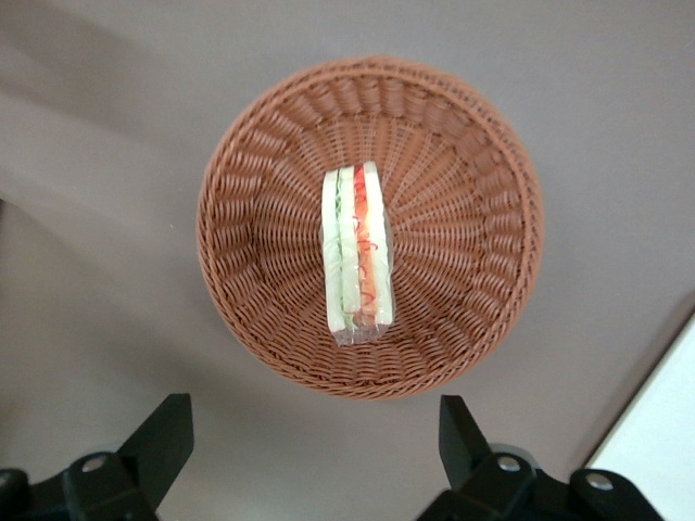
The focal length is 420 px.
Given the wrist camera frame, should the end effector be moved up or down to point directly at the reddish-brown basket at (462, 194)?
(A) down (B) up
(B) up
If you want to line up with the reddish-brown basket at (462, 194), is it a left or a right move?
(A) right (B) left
(A) right
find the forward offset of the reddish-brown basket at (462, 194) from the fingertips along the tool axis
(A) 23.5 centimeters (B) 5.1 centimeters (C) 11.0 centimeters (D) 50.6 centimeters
(A) 23.5 centimeters
